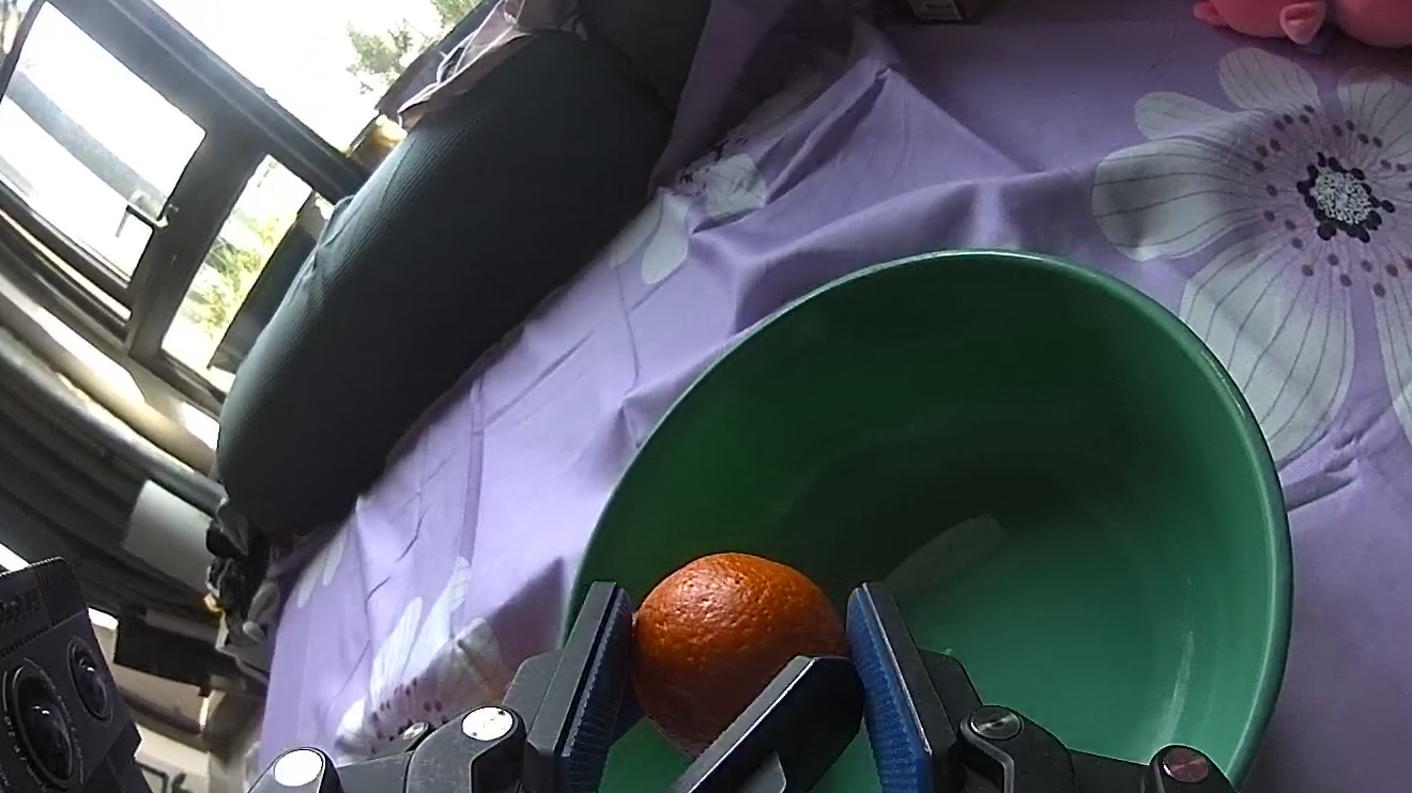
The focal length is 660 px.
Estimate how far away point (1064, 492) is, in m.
0.195
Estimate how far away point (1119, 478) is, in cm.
17.5
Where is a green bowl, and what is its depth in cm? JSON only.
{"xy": [1002, 437], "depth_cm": 21.0}
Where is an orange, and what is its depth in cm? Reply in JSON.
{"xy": [723, 621], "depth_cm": 10.7}
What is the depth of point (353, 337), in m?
0.606
